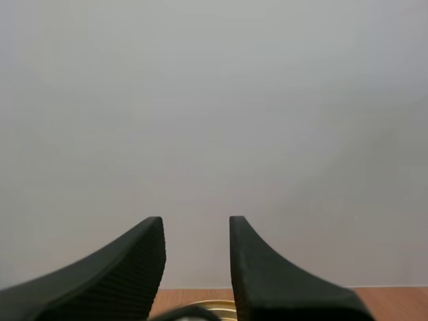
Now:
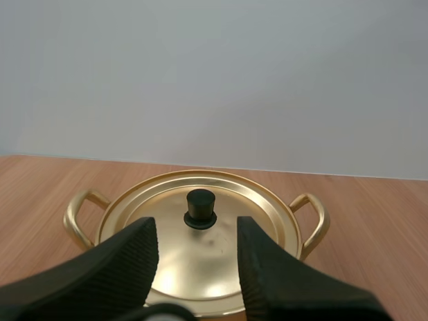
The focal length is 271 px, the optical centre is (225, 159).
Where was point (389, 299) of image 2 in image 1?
out of view
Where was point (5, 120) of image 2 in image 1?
[29, 253]
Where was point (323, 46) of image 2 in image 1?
[313, 170]
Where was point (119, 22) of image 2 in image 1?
[138, 165]
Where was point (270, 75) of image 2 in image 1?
[270, 197]
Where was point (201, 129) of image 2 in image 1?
[211, 250]
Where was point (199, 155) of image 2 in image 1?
[210, 276]
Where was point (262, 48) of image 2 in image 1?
[260, 176]
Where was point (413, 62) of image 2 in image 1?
[396, 175]
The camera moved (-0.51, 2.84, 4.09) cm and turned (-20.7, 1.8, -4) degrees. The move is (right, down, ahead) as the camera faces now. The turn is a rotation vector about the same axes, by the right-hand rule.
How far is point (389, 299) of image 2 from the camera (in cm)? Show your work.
In image 1: out of view, so can't triangulate
Depth by eye ≈ 25.8 cm
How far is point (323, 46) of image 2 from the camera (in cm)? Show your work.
In image 1: (313, 170)
Lens distortion: small
With the camera's turn undone = (313, 170) rotated by (20.7, -1.8, 4) degrees = (310, 76)
Shift in y = 76 - 46 = 30 px
Pixels from centre = 76 - 159 = -83 px
Depth = (focal length * move down - pixels from centre * move ahead) / shift = (271 * 2.84 - (-83) * 4.09) / 30 = (769.64 - (-339.47)) / 30 = 1109.11 / 30 = 37.0 cm
